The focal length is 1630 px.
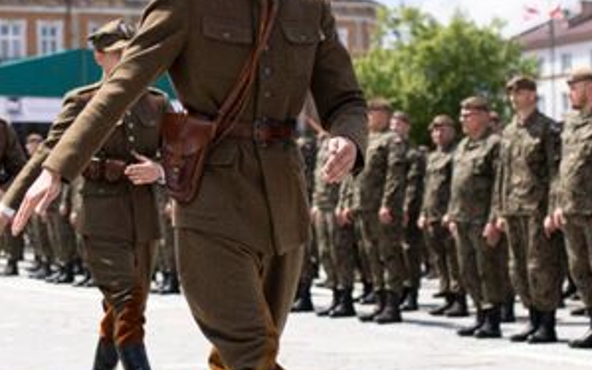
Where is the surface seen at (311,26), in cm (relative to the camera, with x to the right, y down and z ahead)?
(5, -51, 527)

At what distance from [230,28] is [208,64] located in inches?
5.2

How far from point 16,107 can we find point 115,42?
98.0 ft

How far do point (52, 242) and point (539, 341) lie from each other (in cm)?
1173

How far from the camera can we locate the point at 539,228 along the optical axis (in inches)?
531

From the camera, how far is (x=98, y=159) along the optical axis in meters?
8.43

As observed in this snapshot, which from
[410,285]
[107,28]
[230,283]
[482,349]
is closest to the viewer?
[230,283]

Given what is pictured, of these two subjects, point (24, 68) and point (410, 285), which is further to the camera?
point (24, 68)

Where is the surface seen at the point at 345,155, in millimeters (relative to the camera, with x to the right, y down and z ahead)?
(157, -94, 5182)

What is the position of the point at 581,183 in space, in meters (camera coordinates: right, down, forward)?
(2.24, -0.01, 12.91)

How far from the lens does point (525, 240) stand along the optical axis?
13.7m

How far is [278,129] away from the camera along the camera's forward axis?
5205 mm

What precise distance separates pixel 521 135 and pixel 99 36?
6373mm

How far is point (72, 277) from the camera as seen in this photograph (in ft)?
75.9

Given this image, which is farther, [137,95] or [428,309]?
[428,309]

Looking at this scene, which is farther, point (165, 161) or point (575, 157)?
point (575, 157)

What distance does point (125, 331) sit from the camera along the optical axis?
819cm

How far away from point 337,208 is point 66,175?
11916 mm

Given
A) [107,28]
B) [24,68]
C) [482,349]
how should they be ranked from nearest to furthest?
[107,28] → [482,349] → [24,68]

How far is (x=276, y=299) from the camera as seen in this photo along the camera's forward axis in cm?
533

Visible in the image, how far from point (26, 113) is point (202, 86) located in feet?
108

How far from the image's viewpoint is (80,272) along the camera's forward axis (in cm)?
2468

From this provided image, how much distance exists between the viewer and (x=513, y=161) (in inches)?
541
